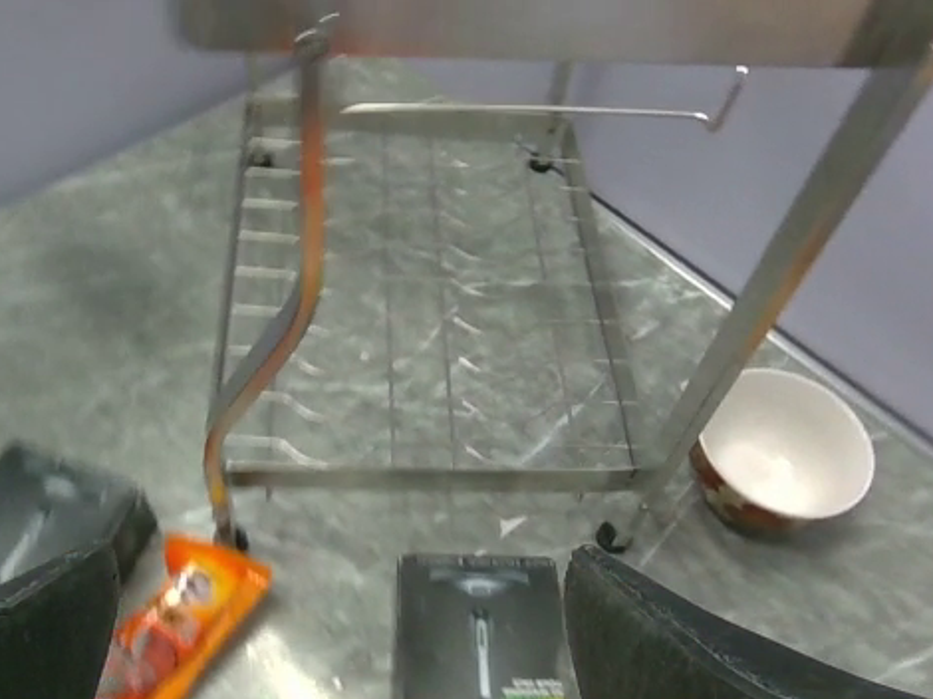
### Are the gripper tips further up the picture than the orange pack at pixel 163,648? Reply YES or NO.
YES.

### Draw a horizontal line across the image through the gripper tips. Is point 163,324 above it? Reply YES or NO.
YES.

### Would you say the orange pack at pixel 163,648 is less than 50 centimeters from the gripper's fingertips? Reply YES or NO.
YES.

